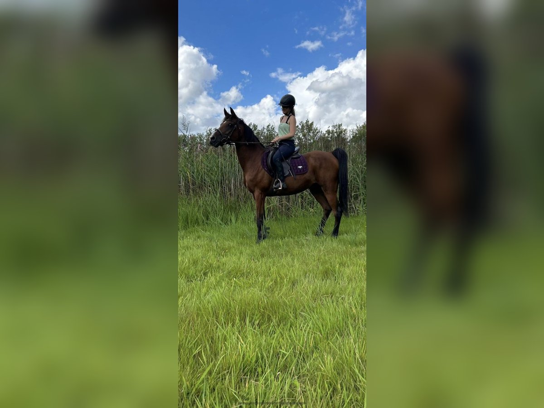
What's the span of the purple saddle pad along its longest direction? Write numbers in words. Sixty-five centimetres.
Please report the distance between the lens and the purple saddle pad. Write numbers in words. Four hundred forty-nine centimetres.
